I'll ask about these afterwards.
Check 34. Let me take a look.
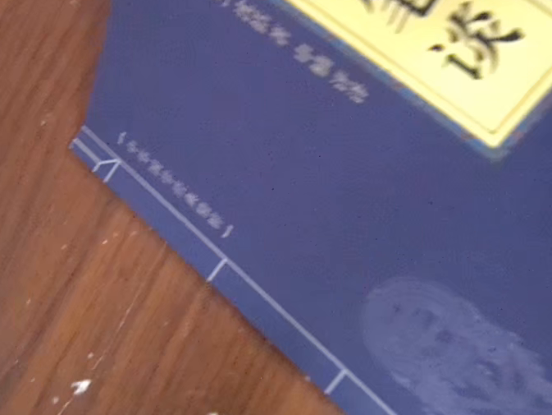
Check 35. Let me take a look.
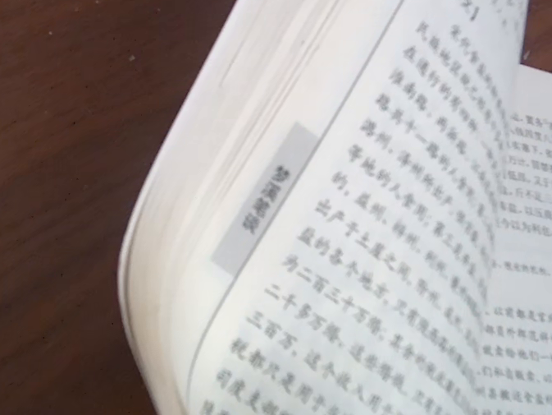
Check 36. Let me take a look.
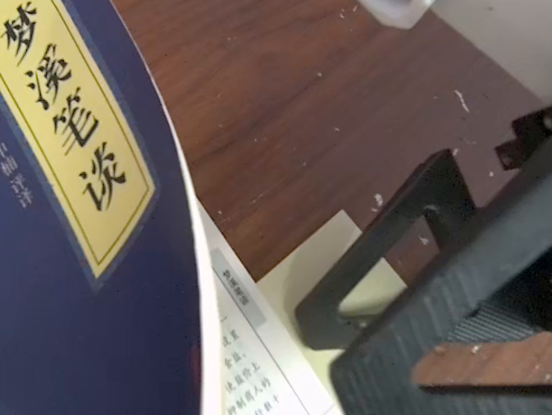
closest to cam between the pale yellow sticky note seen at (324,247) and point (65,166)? Point (65,166)
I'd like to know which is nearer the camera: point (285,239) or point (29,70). Point (29,70)
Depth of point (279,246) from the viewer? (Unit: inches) 8.2 inches
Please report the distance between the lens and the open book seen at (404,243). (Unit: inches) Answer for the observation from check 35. 5.0 inches
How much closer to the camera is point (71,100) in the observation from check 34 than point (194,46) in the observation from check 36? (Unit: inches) 1.2 inches
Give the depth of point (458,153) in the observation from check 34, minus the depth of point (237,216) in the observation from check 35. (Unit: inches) 1.0 inches
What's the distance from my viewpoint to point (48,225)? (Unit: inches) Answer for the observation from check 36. 5.7 inches
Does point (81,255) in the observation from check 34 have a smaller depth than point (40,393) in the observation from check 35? No
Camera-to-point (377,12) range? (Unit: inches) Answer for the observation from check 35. 4.9 inches
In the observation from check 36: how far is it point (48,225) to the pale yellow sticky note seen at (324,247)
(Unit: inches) 4.2 inches
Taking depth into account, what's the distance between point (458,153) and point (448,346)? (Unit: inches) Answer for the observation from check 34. 2.1 inches
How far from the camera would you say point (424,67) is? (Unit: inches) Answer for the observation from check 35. 5.1 inches
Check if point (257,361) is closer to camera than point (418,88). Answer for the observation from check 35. Yes
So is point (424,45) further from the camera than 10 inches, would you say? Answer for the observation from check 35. No
